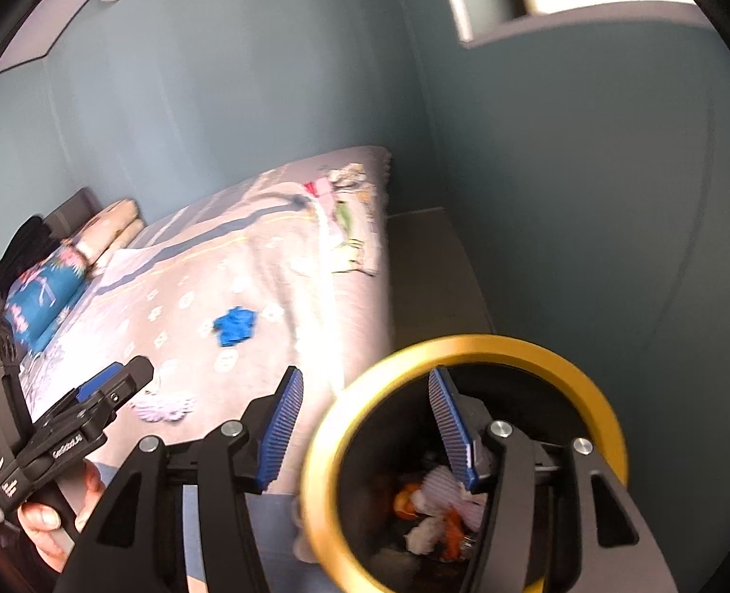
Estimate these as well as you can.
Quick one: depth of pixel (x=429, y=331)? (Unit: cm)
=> 102.9
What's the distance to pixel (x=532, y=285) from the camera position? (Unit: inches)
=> 22.3
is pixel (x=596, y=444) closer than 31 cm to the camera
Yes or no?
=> Yes.
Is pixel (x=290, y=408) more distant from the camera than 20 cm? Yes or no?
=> No.
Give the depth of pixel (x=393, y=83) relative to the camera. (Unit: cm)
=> 122.6
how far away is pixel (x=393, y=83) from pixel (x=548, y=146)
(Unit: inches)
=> 48.8
